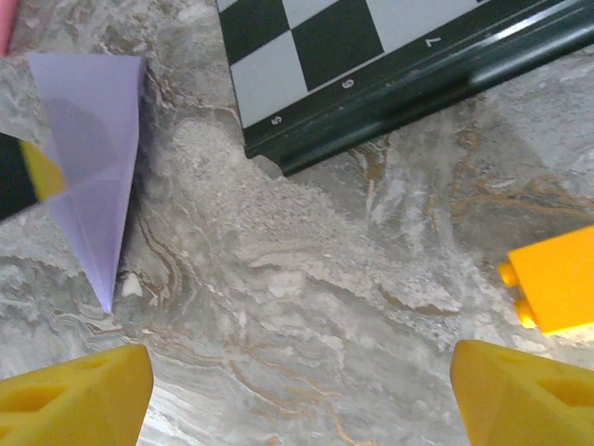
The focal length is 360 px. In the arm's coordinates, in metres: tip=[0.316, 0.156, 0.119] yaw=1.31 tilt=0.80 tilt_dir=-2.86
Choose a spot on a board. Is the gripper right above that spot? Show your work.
Board: at (371, 47)
Going straight down, the gripper lands at: (398, 332)
Error right in the picture: about 0.010 m, ignoring height (the point only appears left of the landing spot because of the viewpoint)
Error up in the picture: about 0.128 m
Picture right, in the arm's axes = (cos(yaw), sin(yaw)) = (cos(1.31), sin(1.31)) = (0.258, 0.966)
Picture up, in the arm's axes = (-sin(yaw), cos(yaw)) = (-0.966, 0.258)
Move = error right * picture right + error up * picture up = 0.010 * (0.258, 0.966) + 0.128 * (-0.966, 0.258) = (-0.121, 0.043) m
Target = tip + move = (0.316, 0.156) + (-0.121, 0.043) = (0.195, 0.199) m
Length of the move = sqrt((-0.121)^2 + 0.043^2) = 0.128 m
Lined up (within 0.02 m)? 0.128 >= 0.02, so no
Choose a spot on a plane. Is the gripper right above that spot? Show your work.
Plane: at (94, 158)
Going straight down, the gripper lands at: (398, 332)
Error right in the picture: about -0.225 m
Error up in the picture: about 0.133 m
Picture right, in the arm's axes = (cos(yaw), sin(yaw)) = (cos(1.31), sin(1.31)) = (0.258, 0.966)
Picture up, in the arm's axes = (-sin(yaw), cos(yaw)) = (-0.966, 0.258)
Move = error right * picture right + error up * picture up = -0.225 * (0.258, 0.966) + 0.133 * (-0.966, 0.258) = (-0.187, -0.183) m
Target = tip + move = (0.316, 0.156) + (-0.187, -0.183) = (0.129, -0.027) m
Length of the move = sqrt((-0.187)^2 + (-0.183)^2) = 0.262 m
Lined up (within 0.02 m)? 0.262 >= 0.02, so no
